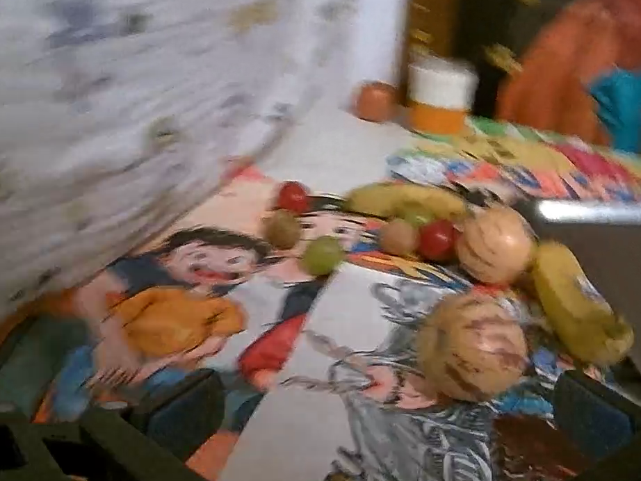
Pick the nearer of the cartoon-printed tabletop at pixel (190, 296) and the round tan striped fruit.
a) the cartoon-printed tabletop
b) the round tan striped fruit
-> b) the round tan striped fruit
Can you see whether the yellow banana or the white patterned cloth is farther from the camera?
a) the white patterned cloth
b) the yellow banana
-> b) the yellow banana
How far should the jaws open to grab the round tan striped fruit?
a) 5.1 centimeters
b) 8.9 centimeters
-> a) 5.1 centimeters
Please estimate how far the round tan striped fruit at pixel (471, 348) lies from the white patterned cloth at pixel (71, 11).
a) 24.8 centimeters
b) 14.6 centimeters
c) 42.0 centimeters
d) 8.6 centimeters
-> a) 24.8 centimeters
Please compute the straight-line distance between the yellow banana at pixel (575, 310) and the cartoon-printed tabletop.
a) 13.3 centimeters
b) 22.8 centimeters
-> b) 22.8 centimeters
